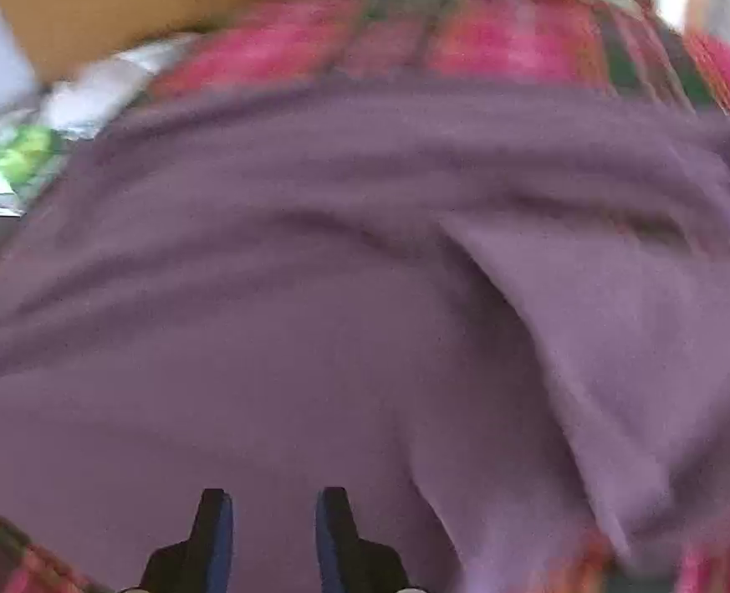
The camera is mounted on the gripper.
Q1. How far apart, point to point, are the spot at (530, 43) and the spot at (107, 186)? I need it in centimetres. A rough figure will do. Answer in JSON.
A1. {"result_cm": 41}

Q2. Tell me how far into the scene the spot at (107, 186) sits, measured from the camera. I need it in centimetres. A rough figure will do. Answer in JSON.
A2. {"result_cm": 34}

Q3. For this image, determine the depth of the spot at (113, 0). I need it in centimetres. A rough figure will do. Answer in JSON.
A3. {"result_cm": 95}

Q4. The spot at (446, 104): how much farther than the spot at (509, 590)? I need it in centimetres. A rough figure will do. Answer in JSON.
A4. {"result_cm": 20}

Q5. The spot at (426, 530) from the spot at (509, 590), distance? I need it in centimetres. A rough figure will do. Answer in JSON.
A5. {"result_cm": 4}

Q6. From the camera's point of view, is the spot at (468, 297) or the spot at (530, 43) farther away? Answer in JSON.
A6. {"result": "spot at (530, 43)"}

